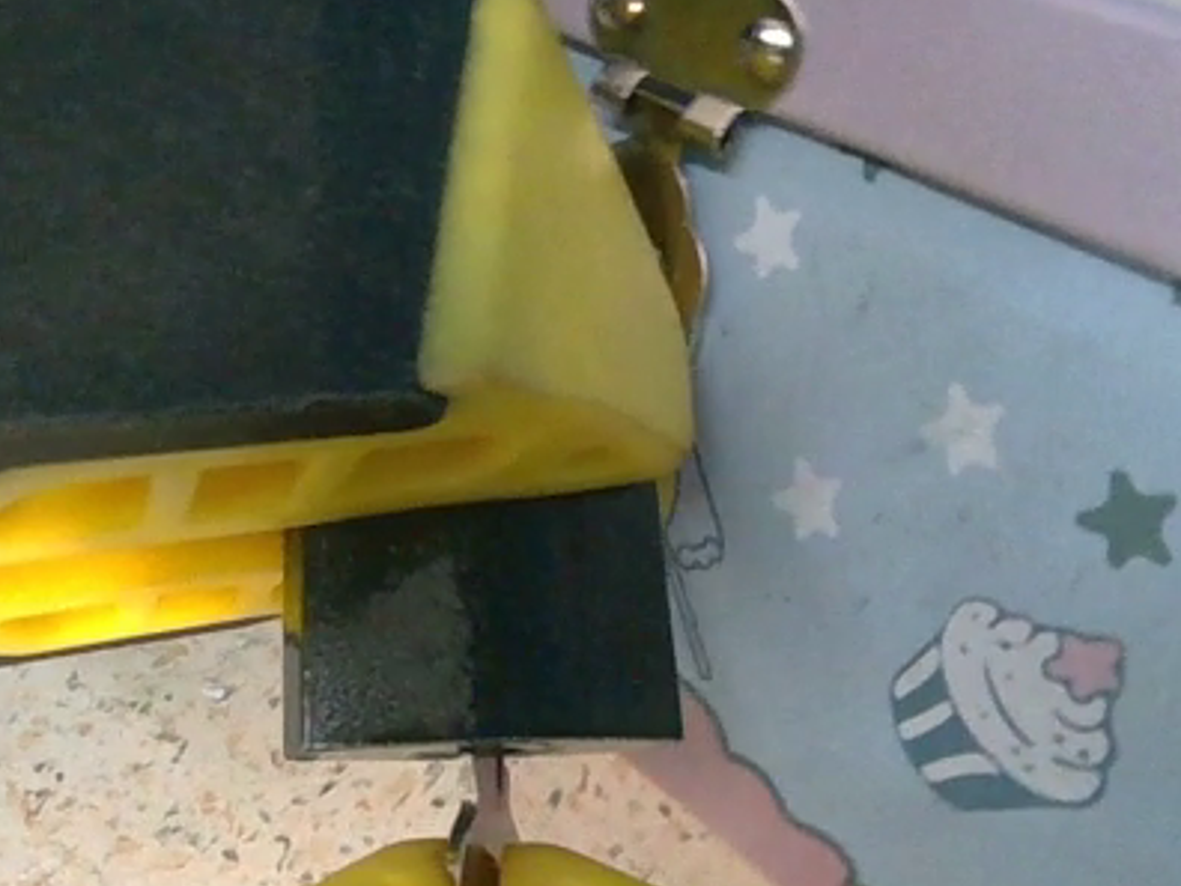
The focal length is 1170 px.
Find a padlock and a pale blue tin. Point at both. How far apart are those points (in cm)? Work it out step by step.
Padlock: pixel (478, 616), depth: about 8.9 cm
Pale blue tin: pixel (1069, 526), depth: about 9.0 cm
Gap in the image plane: about 4.6 cm
Depth gap = 9.0 - 8.9 = 0.1 cm
Distance = sqrt(gap in the image plane^2 + depth gap^2) = sqrt(4.6^2 + 0.1^2) = 4.6 cm
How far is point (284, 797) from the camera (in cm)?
19.5
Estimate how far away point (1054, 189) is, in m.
0.085
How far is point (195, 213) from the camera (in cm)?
6.4
